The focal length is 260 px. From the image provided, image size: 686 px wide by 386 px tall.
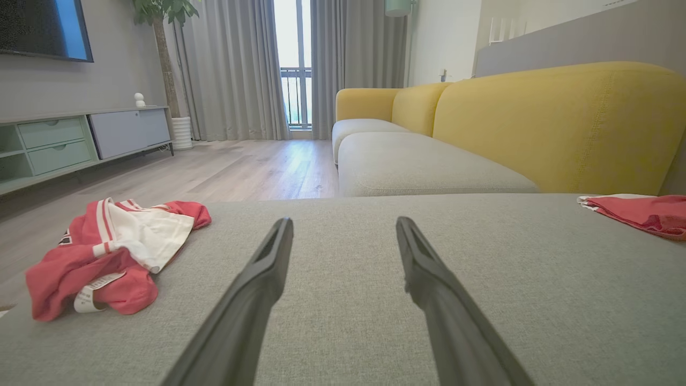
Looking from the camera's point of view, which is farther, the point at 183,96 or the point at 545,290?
the point at 183,96

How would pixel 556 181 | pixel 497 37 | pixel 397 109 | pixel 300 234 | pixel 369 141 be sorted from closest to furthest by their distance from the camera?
1. pixel 300 234
2. pixel 556 181
3. pixel 369 141
4. pixel 497 37
5. pixel 397 109

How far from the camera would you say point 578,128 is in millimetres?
677

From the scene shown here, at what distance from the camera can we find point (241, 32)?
330.4cm

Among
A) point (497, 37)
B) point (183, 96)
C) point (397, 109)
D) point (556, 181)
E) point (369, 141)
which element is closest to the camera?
point (556, 181)

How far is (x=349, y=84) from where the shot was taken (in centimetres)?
356.2

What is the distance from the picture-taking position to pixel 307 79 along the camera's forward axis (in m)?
3.69

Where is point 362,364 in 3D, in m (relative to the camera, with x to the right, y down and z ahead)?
(0.015, 0.124, 0.199)

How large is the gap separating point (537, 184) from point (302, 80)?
139.25 inches

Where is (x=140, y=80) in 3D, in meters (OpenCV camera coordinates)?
(-2.137, -1.312, 2.672)

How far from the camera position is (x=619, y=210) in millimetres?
423

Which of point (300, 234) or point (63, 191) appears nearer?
point (300, 234)

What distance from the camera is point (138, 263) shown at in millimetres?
270

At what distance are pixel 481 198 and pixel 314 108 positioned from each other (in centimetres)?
348.5

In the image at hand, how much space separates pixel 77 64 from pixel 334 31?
8.757 ft

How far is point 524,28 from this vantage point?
1.62 metres

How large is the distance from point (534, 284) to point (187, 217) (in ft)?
1.43

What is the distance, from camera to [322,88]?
140.66 inches

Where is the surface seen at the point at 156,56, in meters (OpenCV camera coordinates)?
(-2.133, -1.692, 2.896)

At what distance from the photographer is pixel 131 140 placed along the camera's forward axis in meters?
2.10

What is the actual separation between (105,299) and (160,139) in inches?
111.35

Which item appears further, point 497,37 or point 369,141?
point 497,37

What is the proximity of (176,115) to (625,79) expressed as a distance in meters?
3.63
